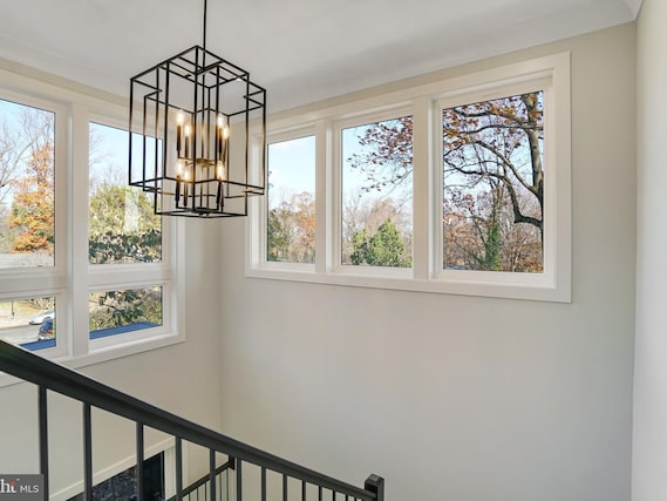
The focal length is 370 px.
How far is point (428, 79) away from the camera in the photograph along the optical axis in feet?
7.61

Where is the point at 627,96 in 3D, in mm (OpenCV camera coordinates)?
(1418, -739, 1754)

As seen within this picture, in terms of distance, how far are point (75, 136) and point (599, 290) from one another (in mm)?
3300

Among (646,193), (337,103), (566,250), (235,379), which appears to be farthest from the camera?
(235,379)

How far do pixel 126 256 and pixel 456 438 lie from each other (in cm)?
271

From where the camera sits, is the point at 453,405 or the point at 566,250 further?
the point at 453,405

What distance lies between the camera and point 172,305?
3.16 meters

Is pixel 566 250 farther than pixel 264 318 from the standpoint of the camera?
No

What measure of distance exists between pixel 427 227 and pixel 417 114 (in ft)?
2.39

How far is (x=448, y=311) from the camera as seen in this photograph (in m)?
2.27

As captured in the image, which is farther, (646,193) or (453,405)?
(453,405)

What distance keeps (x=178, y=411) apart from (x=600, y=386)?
3.04 m

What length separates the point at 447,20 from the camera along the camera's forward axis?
1959mm

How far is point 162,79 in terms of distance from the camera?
2.68m

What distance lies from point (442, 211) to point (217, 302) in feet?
7.29

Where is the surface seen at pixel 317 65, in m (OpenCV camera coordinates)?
(-0.11, -1.25, 2.48)

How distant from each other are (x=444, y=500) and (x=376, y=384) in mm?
796

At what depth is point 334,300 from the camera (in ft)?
9.03

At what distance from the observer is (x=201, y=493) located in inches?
128

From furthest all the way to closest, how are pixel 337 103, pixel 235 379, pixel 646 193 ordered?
1. pixel 235 379
2. pixel 337 103
3. pixel 646 193

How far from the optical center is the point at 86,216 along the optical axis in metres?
2.58

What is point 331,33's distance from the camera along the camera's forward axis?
2.11m

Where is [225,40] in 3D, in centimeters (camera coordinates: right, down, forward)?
(-64, -124, 218)
